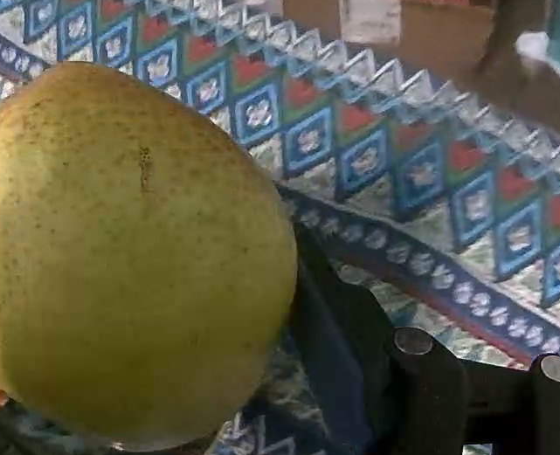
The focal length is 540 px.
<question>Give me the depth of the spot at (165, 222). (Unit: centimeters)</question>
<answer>8.7 centimeters.</answer>
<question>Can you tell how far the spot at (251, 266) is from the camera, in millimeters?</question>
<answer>97 millimeters.</answer>
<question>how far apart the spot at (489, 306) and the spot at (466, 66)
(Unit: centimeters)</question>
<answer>41.1 centimeters.</answer>
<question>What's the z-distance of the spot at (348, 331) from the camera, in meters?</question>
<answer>0.092 meters.</answer>
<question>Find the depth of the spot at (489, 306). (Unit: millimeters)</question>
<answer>272 millimeters.</answer>
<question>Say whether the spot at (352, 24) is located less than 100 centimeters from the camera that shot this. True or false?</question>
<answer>True.</answer>
